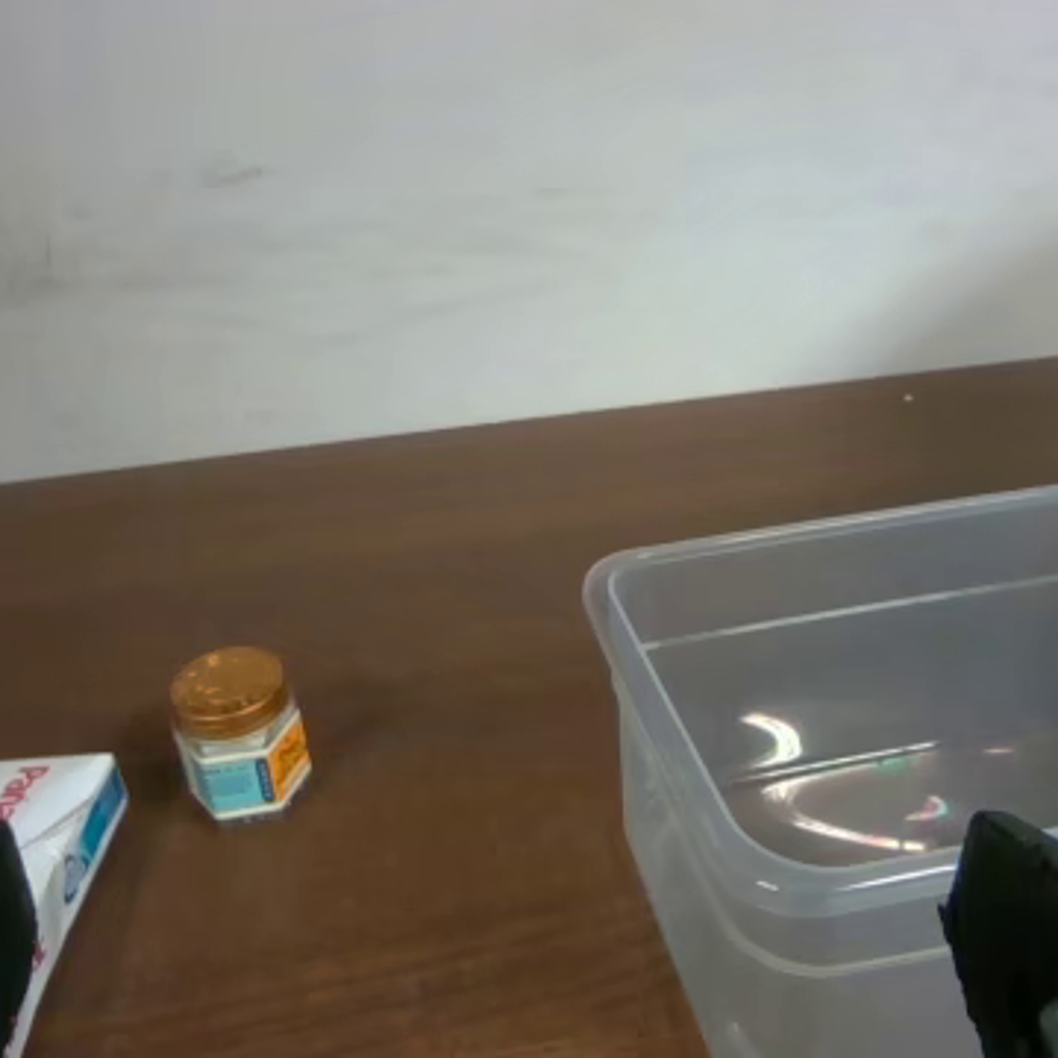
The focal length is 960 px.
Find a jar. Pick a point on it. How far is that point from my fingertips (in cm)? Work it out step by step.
Where the fingertips would meet: pixel (490, 869), depth ≈ 9.5 cm
Jar: pixel (239, 730), depth ≈ 31.7 cm
Forward = object depth − fingertip depth = 31.7 − 9.5 = 22.2 cm
Right of the fingertips ≈ -8.6 cm
Down from the fingertips ≈ 3.3 cm
Straight-line distance = √(forward² + right² + down²) = √(22.2² + (-8.6)² + 3.3²) = 24.0 cm
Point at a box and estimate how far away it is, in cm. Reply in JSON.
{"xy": [912, 665], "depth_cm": 32.2}
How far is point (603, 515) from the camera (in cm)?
51.7
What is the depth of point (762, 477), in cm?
54.4
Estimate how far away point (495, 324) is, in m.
0.609
